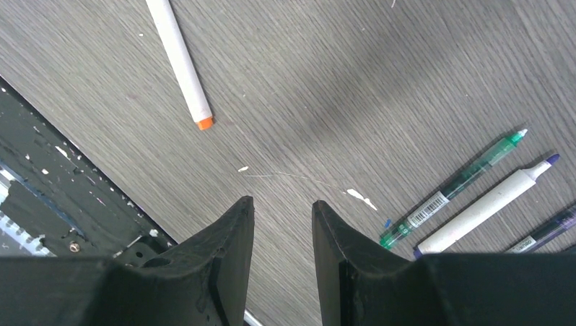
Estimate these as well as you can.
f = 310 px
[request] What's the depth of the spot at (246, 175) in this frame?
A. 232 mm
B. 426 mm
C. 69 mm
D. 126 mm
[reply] A
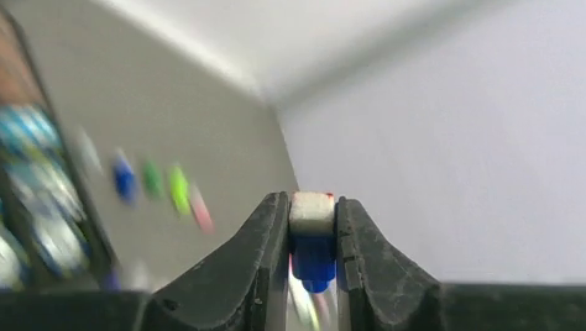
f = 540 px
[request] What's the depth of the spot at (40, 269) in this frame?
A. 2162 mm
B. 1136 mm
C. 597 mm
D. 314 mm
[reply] D
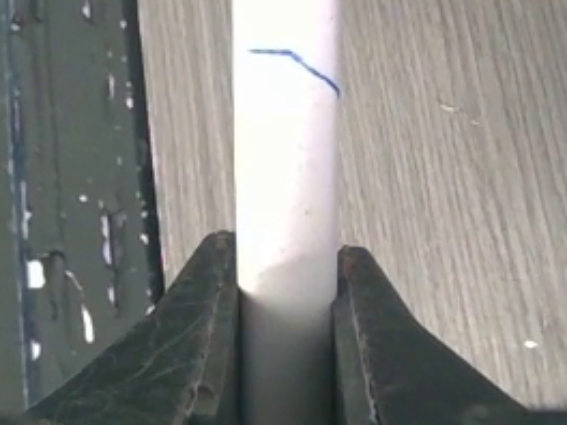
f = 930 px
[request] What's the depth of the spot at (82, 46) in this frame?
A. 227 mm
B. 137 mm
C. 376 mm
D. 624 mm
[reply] C
